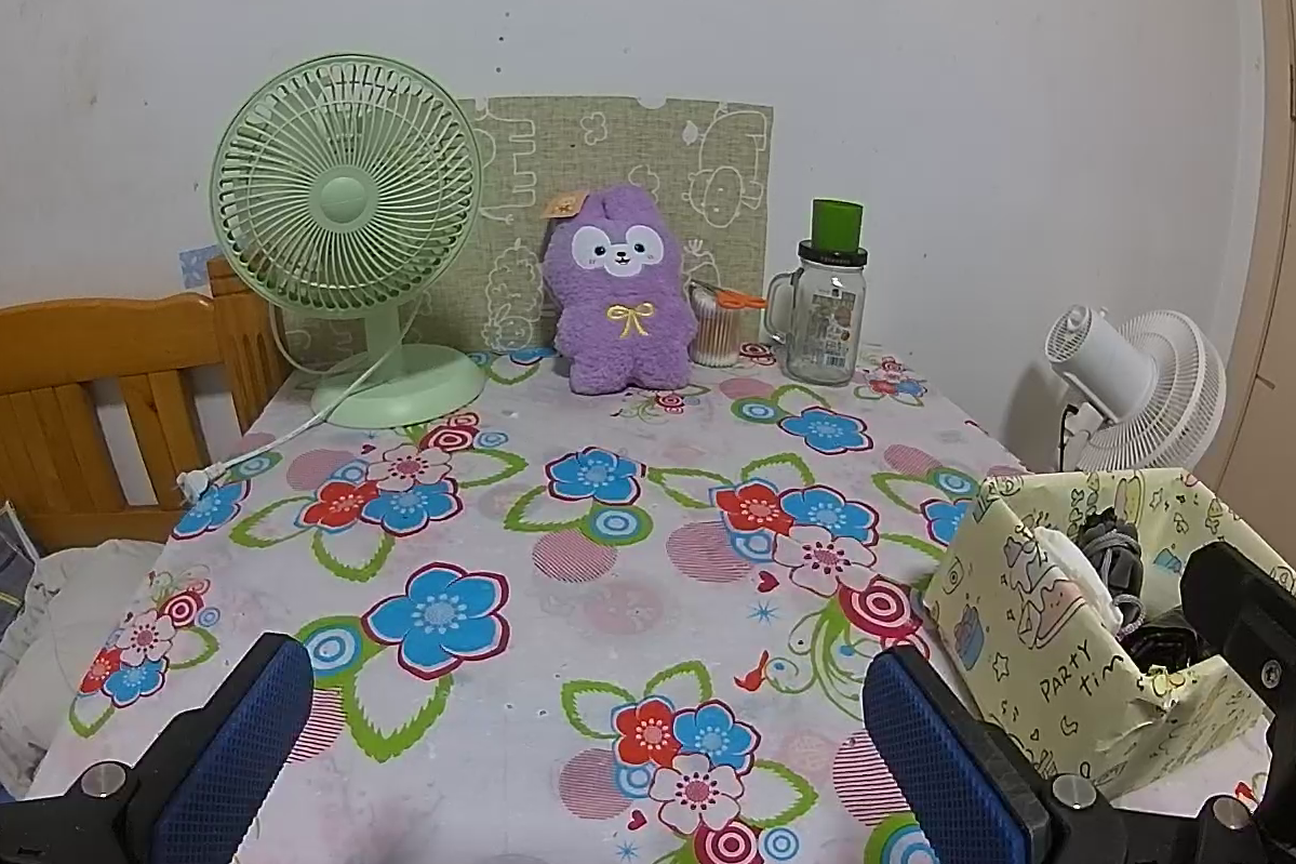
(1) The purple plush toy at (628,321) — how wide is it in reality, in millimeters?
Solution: Approximately 121mm
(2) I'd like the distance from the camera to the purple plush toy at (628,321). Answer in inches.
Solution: Approximately 24.2in
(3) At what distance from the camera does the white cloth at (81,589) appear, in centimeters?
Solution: Approximately 47.3cm
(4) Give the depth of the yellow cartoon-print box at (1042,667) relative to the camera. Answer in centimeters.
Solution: Approximately 23.0cm
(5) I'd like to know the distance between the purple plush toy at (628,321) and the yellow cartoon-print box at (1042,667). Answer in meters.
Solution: Approximately 0.469m
